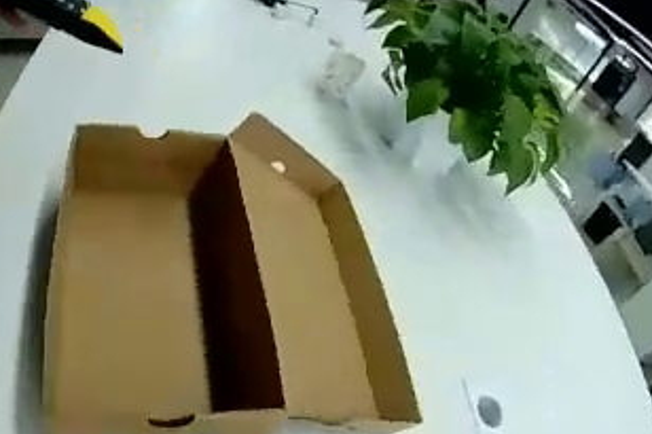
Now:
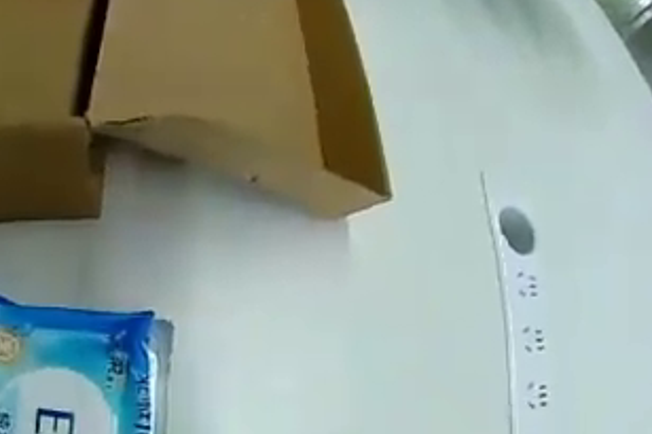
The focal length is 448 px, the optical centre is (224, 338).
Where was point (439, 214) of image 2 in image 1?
[440, 415]
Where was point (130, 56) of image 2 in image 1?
[289, 355]
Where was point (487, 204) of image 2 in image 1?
[469, 399]
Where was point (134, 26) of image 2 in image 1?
[284, 328]
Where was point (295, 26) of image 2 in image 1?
[343, 286]
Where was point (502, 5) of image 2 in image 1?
[465, 208]
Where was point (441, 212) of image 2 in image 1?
[442, 413]
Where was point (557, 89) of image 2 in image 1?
[509, 278]
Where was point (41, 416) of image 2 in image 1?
out of view
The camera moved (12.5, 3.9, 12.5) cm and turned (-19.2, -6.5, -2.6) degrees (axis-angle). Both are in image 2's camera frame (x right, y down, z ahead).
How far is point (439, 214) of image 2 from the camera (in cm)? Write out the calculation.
Same point in image 1: (440, 415)
Lens distortion: too large to triangulate
Depth ≈ 28.0 cm
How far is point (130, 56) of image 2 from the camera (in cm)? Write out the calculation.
Same point in image 1: (289, 355)
Lens distortion: too large to triangulate
Depth ≈ 16.8 cm
